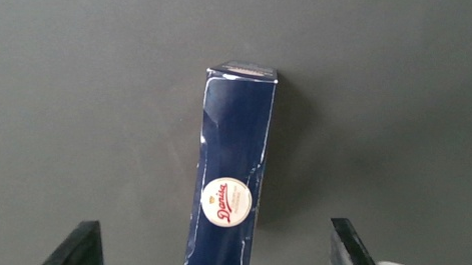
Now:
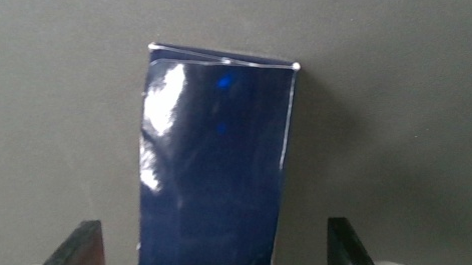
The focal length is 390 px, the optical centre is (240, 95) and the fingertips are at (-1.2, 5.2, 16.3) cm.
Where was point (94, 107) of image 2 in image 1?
[144, 96]
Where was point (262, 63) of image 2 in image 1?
[259, 79]
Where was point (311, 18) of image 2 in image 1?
[288, 43]
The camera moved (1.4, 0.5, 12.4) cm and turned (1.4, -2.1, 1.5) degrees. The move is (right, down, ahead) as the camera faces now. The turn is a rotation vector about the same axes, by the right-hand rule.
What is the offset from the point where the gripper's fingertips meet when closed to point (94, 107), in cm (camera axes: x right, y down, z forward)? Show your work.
Same point in image 1: (144, 96)
Lens distortion: small
Corrected for the turn = (144, 96) rotated by (-1.4, 2.1, -1.5) degrees = (159, 108)
Disparity in x = 159 - 94 = 65 px
Pixels from centre = 159 - 240 = -81 px
Depth = (focal length × move right - pixels from centre × move ahead) / disparity = (390 × 1.4 - (-81) × 12.4) / 65 = (546 - (-1004.4)) / 65 = 1550.4 / 65 = 23.9 cm
Right of the camera = (x - centre x) × depth / focal length = (94 - 240) × 23.9 / 390 = -8.9 cm
Down from the camera = (y - centre y) × depth / focal length = (107 - 95) × 23.9 / 390 = 0.7 cm
From the fingertips = (right, down, depth) - fingertips = (-8.9, 0.7, 23.9) - (-1.2, 5.2, 16.3) = (-7.7, -4.5, 7.6) cm
Would the fingertips close on that exact spot? no
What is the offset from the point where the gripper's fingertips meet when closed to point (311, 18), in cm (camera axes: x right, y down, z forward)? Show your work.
Same point in image 1: (288, 43)
Lens distortion: small
Corrected for the turn = (288, 43) rotated by (-1.4, 2.1, -1.5) degrees = (301, 51)
Disparity in y = 51 - 18 = 33 px
Pixels from centre = 51 - 95 = -44 px
Depth = (focal length × move down - pixels from centre × move ahead) / disparity = (390 × 0.5 - (-44) × 12.4) / 33 = (195 - (-545.6)) / 33 = 740.6 / 33 = 22.4 cm
Right of the camera = (x - centre x) × depth / focal length = (311 - 240) × 22.4 / 390 = 4.1 cm
Down from the camera = (y - centre y) × depth / focal length = (18 - 95) × 22.4 / 390 = -4.4 cm
From the fingertips = (right, down, depth) - fingertips = (4.1, -4.4, 22.4) - (-1.2, 5.2, 16.3) = (5.3, -9.6, 6.1) cm
Would the fingertips close on that exact spot? no
